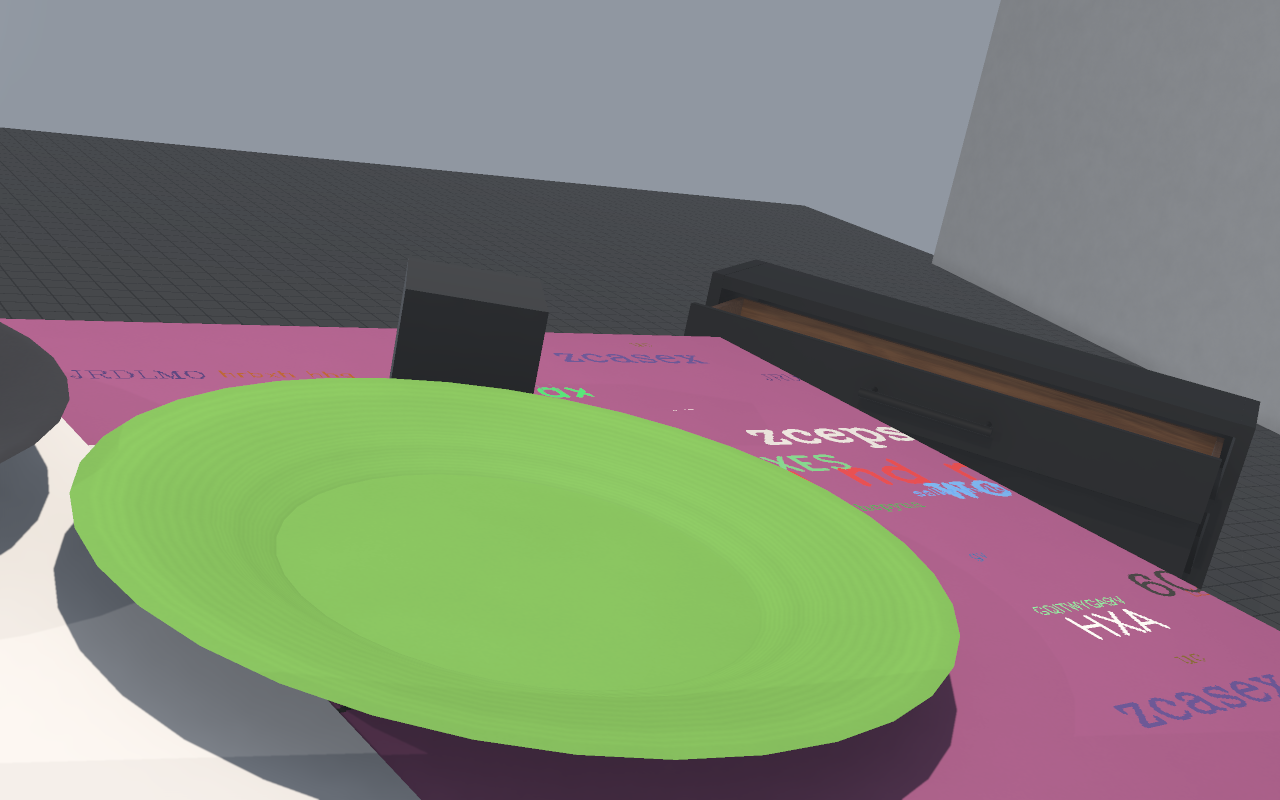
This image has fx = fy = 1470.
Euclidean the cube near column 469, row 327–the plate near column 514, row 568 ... 0.09 m.
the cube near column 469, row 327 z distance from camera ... 0.36 m.
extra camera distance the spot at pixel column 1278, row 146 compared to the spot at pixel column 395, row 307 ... 0.67 m.
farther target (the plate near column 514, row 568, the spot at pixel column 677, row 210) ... The spot at pixel column 677, row 210.
